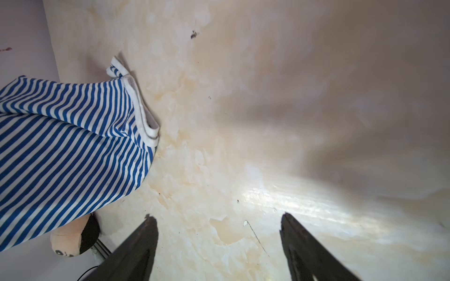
> What is the projected distance from the fingertips to the striped cloth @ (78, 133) along the approach direction?
6.3 in
> Which way is the striped cloth from the gripper, left or right?
left
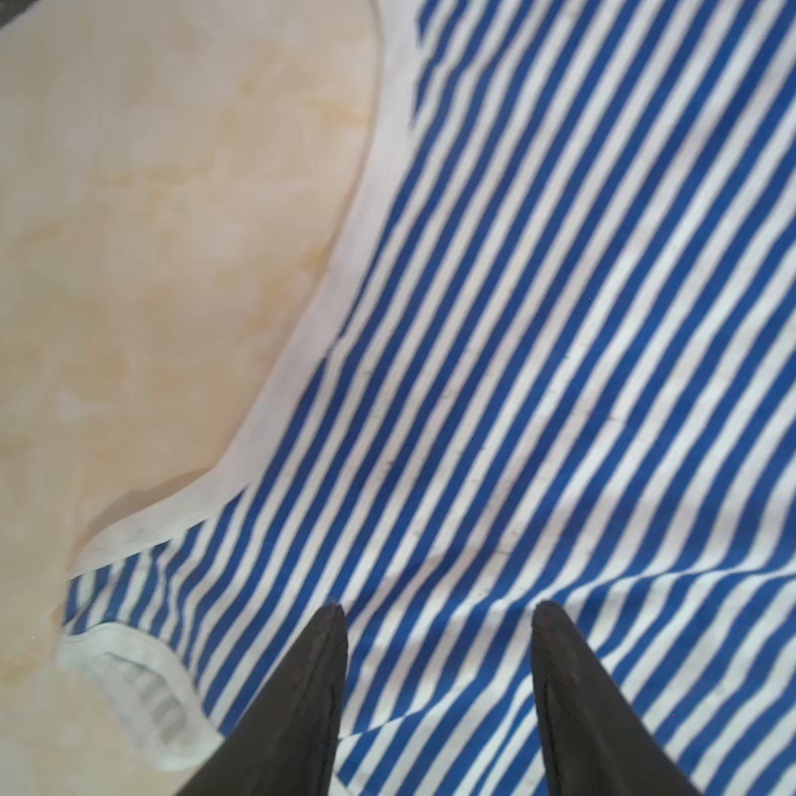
> What is the projected distance from the fingertips to the striped cloth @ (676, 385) along the approach direction?
2.1 in
> Which way is the striped cloth from the gripper, left or right?
right
